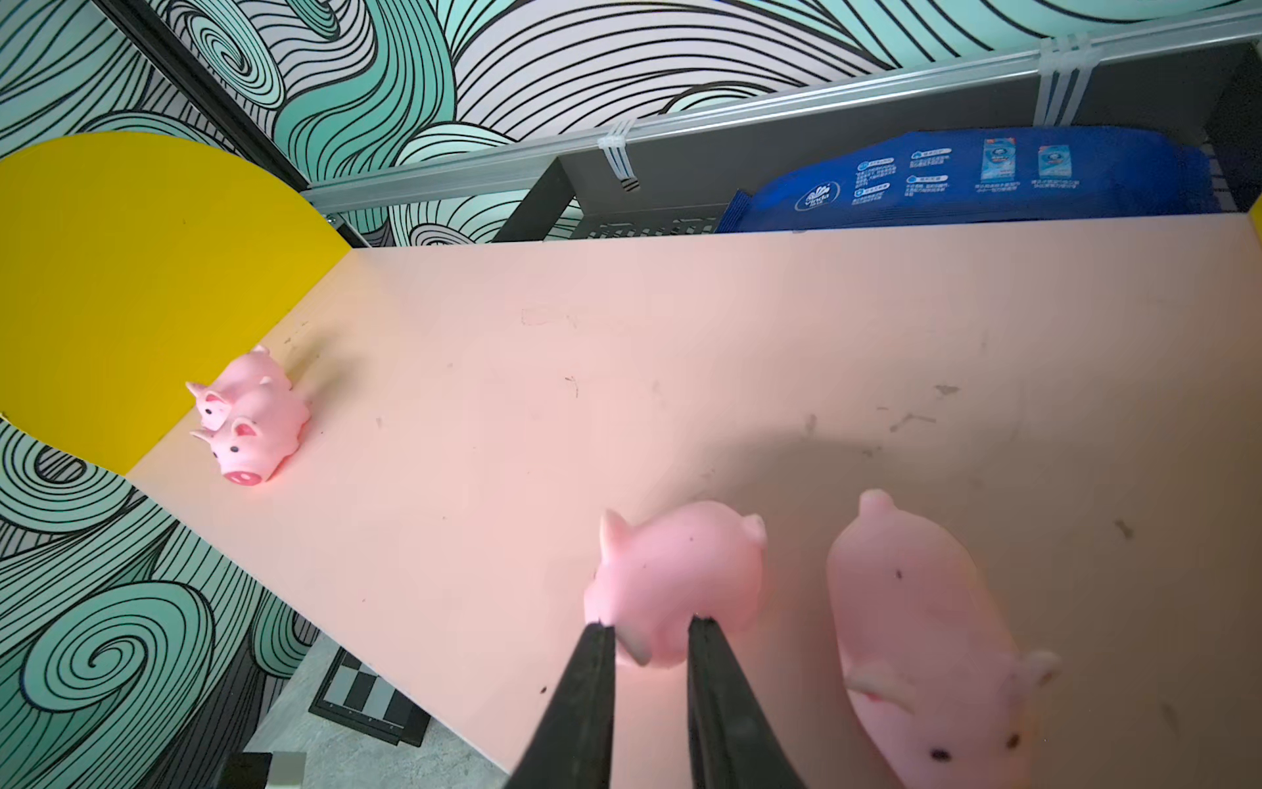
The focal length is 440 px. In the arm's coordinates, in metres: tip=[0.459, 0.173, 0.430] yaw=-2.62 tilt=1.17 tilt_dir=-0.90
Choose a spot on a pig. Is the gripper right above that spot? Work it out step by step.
Pig: pixel (682, 567)
Where the gripper would land: (644, 641)
Gap right in the image ≈ 0.011 m
Gap up in the image ≈ 0.012 m
Image right, in the arm's axes = (cos(yaw), sin(yaw)) = (cos(-2.62), sin(-2.62)) = (-0.867, -0.498)
Image up, in the arm's axes = (-sin(yaw), cos(yaw)) = (0.498, -0.867)
Move = gap right × image right + gap up × image up = 0.011 × (-0.867, -0.498) + 0.012 × (0.498, -0.867) = (-0.004, -0.016) m
New position = tip + move = (0.459, 0.173) + (-0.004, -0.016) = (0.455, 0.157) m
Length of the move = √((-0.004)² + (-0.016)²) = 0.016 m
Lined up (within 0.02 m)? 0.016 < 0.02, so yes
